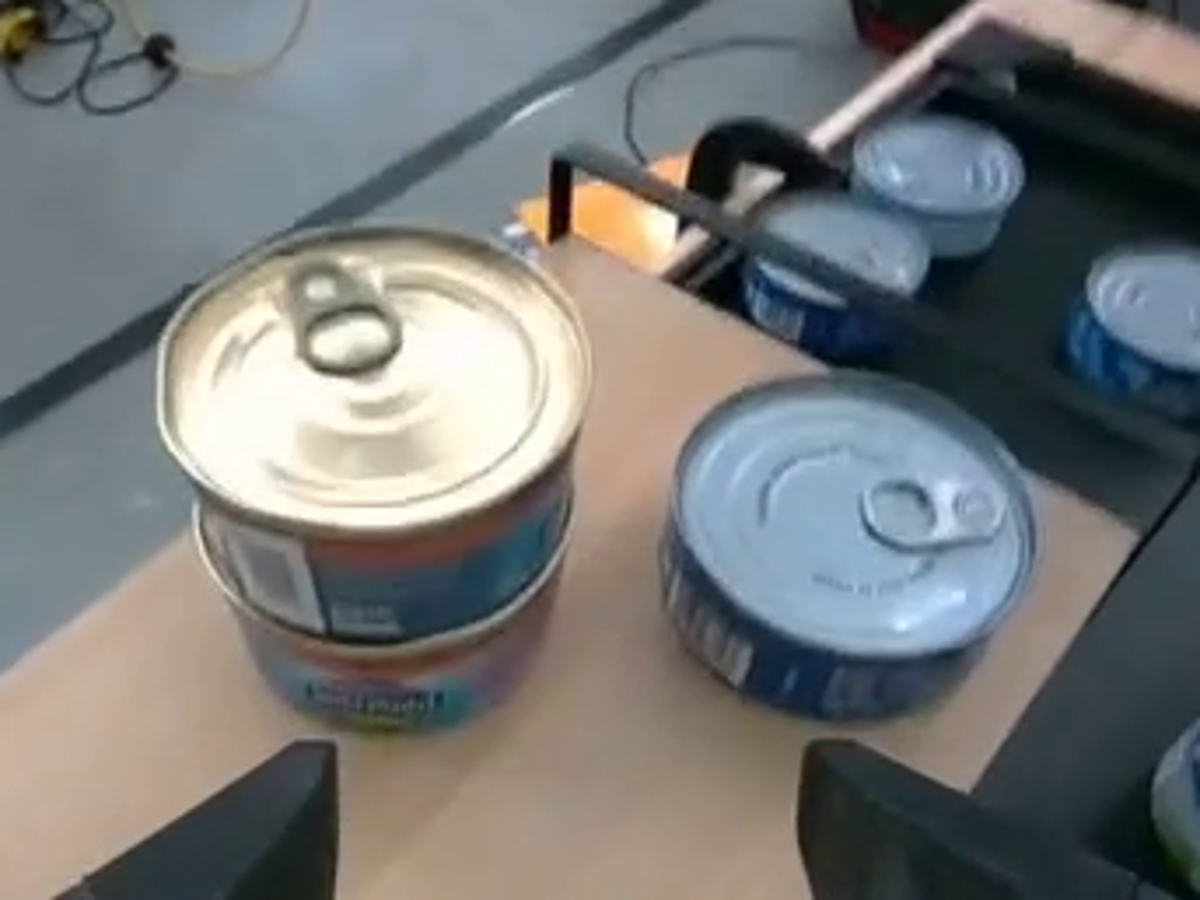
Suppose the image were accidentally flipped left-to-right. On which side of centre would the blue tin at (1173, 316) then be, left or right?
left
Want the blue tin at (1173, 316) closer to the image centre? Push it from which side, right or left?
right
